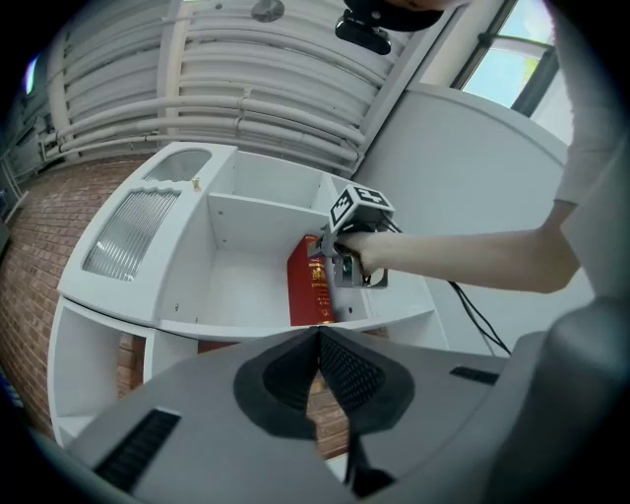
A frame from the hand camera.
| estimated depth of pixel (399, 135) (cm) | 91.1 |
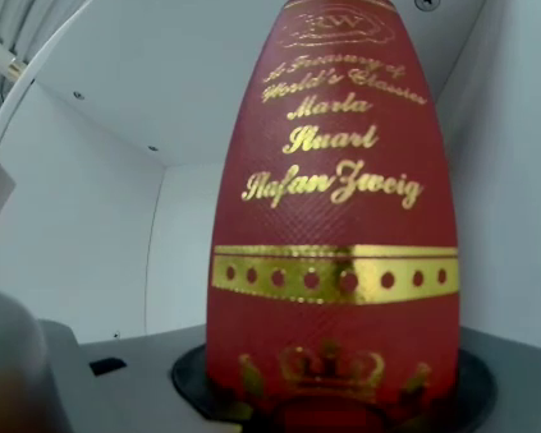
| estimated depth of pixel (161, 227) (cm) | 28.6 |
